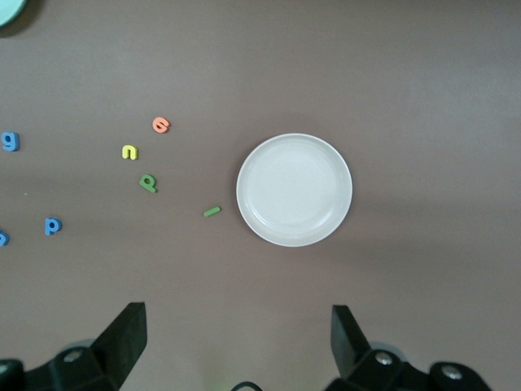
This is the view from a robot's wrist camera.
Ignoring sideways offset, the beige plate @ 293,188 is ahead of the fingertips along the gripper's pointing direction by 15.8 inches.
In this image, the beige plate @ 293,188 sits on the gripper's right.
